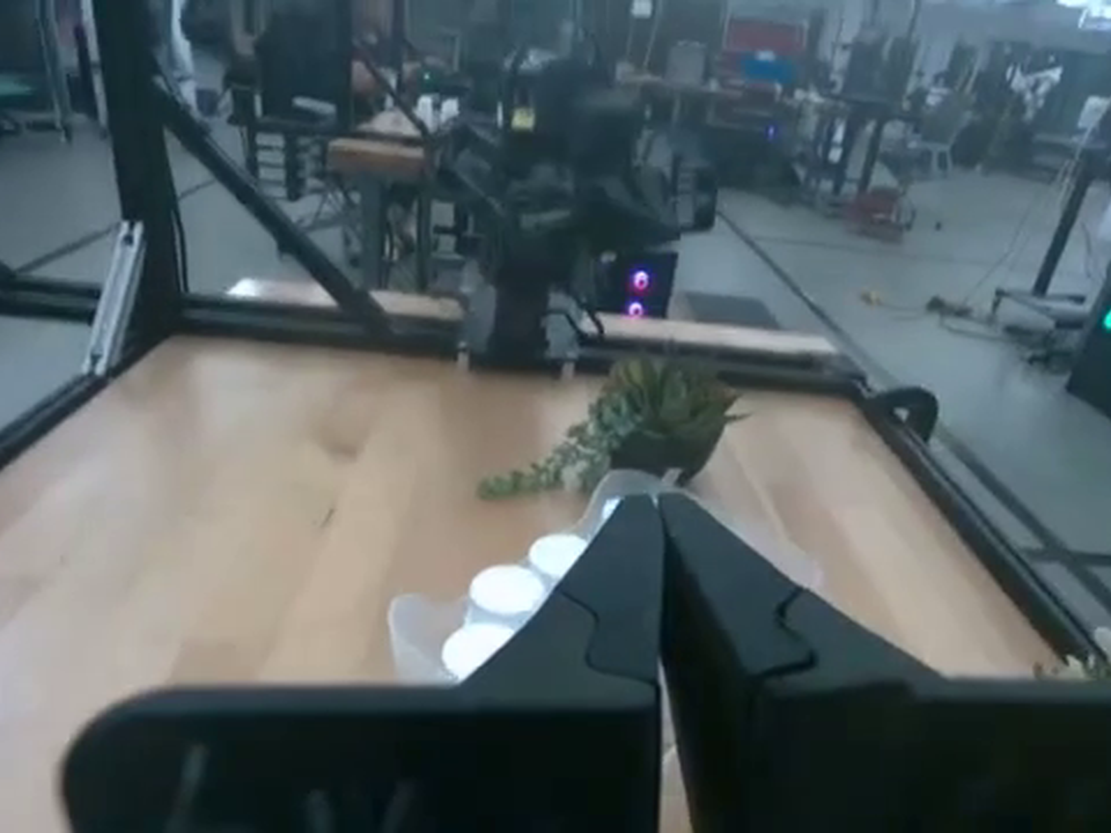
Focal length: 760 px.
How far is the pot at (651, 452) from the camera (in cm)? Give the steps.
Physical size ≈ 7.8 cm
Edge pixels: (609, 461), (711, 455)
Apparent size = √((711 − 609)² + (461 − 455)²) = 102 px
Distance = focal length × physical size / apparent size = 760 × 7.8 / 102 = 58.1 cm
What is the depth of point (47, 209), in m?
3.420
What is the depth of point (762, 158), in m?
4.859
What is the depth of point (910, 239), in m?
5.024
